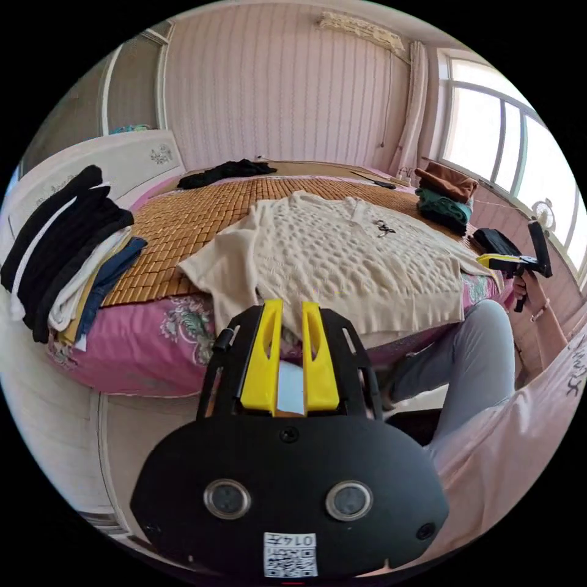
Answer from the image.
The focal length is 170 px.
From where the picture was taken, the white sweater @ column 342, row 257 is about 362 millimeters away.
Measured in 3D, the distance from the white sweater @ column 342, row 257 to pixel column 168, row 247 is 469 millimeters.
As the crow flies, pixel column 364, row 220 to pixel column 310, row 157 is 2052 millimeters.
